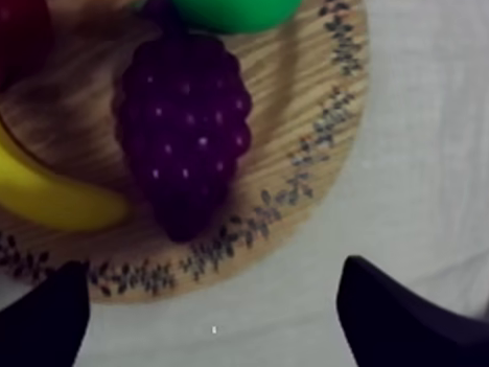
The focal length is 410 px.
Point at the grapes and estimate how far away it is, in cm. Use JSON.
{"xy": [184, 131], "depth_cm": 20.3}
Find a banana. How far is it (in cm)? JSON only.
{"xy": [2, 162], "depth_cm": 21.2}
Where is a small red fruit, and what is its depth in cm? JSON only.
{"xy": [8, 21], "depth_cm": 18.3}
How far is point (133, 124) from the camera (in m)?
0.21
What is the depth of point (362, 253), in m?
0.29
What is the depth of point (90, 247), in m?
0.26
